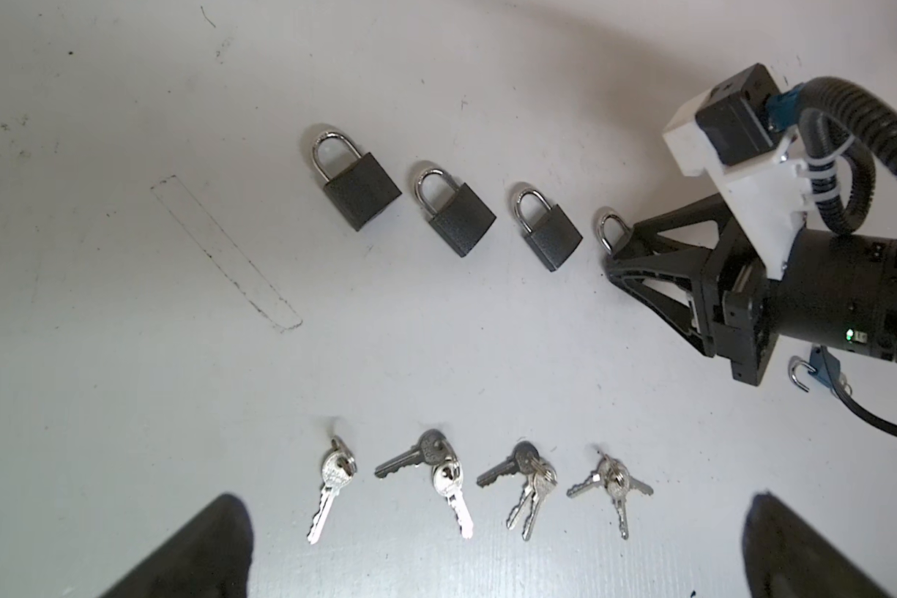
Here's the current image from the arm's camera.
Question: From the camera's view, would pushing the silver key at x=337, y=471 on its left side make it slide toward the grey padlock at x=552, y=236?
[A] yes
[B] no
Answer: A

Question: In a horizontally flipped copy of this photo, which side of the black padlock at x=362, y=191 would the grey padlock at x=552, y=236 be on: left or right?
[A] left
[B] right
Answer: A

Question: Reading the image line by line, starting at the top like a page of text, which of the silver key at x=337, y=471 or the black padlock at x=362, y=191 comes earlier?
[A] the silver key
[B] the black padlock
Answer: B

